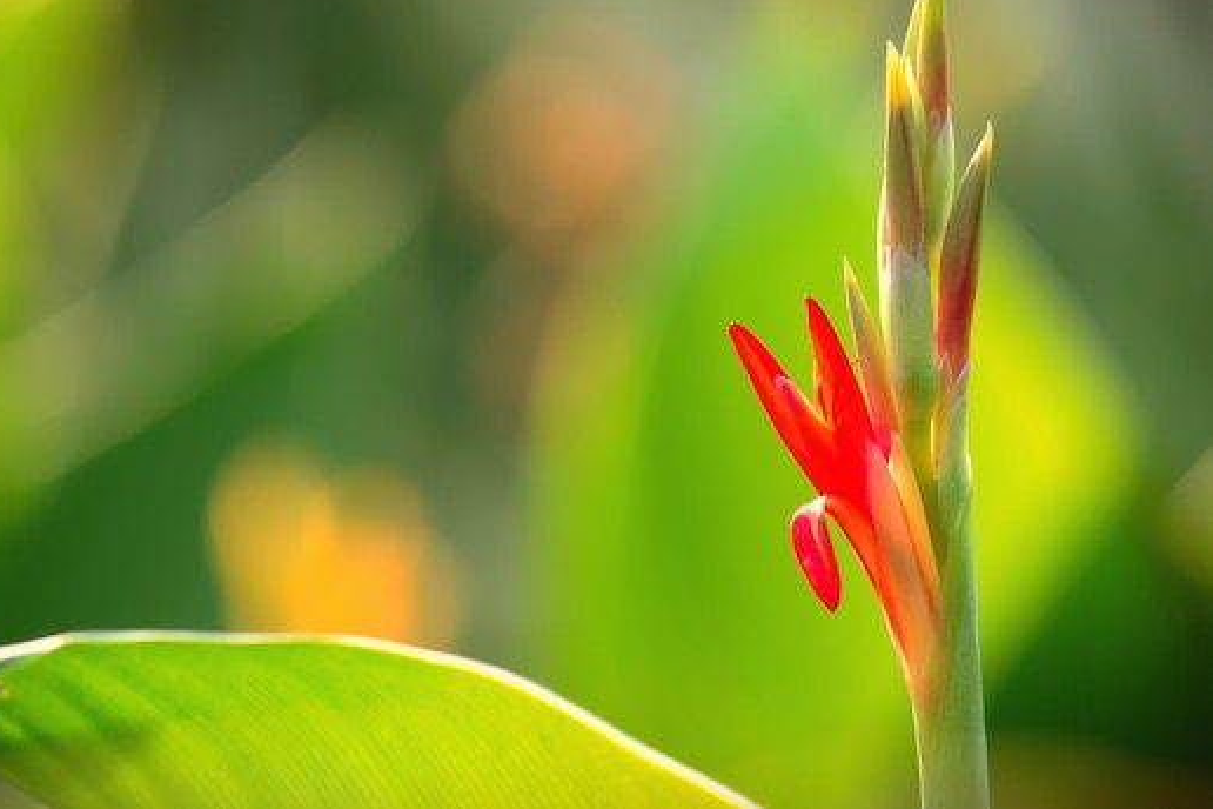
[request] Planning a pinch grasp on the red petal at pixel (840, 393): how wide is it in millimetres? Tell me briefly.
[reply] roughly 8 mm
